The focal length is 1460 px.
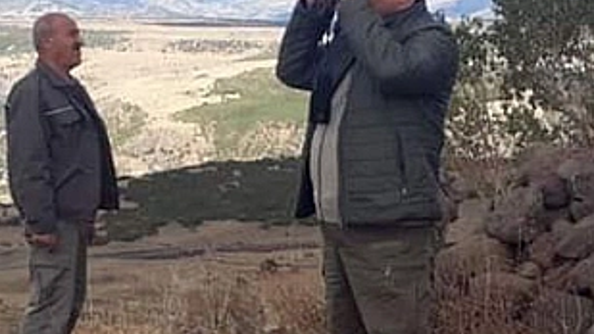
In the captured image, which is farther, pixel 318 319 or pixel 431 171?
pixel 318 319

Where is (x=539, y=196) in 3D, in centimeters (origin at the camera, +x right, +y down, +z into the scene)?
(139, 17, 836)

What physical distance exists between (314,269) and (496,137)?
4.19m

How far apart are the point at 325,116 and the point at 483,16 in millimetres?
12715

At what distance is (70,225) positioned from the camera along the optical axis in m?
8.58

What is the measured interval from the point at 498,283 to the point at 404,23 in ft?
7.95

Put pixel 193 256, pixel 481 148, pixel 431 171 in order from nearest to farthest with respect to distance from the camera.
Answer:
pixel 431 171 < pixel 481 148 < pixel 193 256

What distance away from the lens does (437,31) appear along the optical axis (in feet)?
19.0

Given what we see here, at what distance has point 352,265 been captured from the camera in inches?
231

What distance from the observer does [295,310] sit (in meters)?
9.66

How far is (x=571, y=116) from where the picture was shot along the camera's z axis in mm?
15886

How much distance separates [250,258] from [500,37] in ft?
30.1

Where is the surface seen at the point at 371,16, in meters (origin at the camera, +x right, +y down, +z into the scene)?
(0.29, -0.59, 5.73)

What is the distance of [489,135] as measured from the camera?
16.0 meters

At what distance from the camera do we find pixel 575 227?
7.98 meters

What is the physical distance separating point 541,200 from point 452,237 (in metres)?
0.90

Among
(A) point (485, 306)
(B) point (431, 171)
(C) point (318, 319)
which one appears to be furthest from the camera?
(C) point (318, 319)

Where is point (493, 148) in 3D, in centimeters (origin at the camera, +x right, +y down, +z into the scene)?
(210, -20, 1560)

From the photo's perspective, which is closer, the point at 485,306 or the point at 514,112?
the point at 485,306

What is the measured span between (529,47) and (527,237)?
8.04m

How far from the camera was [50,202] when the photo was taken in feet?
27.5

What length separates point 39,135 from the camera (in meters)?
8.29

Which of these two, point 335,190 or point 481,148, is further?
point 481,148
